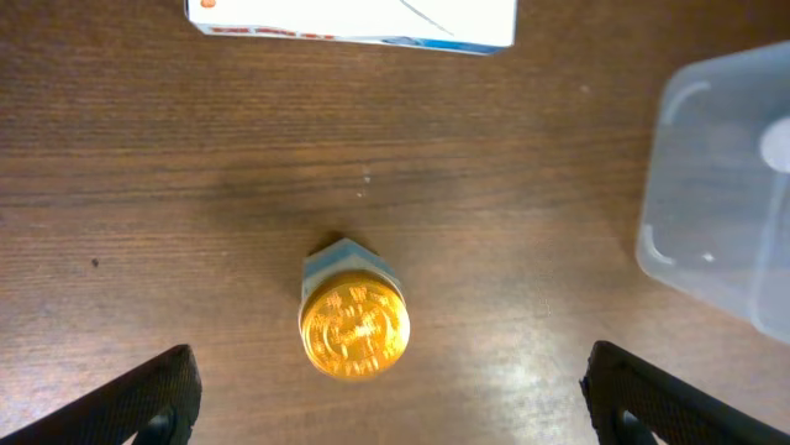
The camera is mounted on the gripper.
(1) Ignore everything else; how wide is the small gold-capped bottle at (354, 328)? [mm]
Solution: About 37 mm across.
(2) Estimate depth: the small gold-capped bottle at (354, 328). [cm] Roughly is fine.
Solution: It's about 14 cm away.
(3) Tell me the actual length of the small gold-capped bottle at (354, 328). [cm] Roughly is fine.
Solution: 6 cm, roughly.
